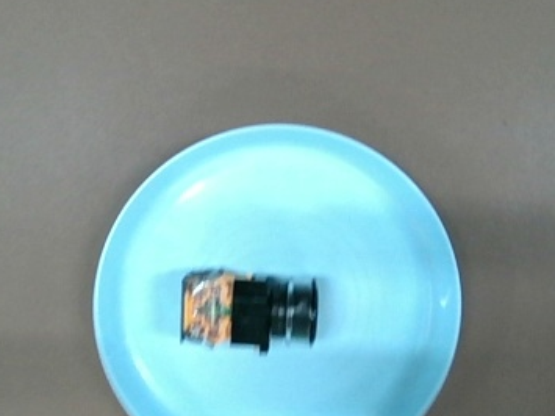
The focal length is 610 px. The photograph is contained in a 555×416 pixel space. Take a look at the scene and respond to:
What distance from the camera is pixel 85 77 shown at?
31.5 centimetres

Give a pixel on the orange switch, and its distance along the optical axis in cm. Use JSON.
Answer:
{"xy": [250, 312], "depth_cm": 29.0}

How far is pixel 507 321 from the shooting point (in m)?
0.33

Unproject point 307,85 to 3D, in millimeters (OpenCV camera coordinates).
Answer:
(15, -63, 320)

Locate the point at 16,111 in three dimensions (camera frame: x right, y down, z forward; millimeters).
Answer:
(-135, -50, 314)

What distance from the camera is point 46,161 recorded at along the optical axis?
31.5 centimetres

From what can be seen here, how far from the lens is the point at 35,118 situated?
0.31 metres

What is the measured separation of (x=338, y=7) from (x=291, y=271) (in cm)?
13.7

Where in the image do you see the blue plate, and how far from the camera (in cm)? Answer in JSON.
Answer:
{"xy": [380, 396], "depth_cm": 31.7}

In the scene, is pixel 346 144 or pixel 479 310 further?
pixel 479 310

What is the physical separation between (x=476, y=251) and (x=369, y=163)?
0.08 meters

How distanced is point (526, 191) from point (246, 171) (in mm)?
149

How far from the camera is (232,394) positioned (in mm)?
317

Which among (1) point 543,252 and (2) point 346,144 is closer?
(2) point 346,144

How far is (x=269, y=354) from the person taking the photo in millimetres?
317

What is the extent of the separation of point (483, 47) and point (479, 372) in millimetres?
173

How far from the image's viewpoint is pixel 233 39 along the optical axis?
317 millimetres

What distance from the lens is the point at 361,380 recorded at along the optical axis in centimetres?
31.9
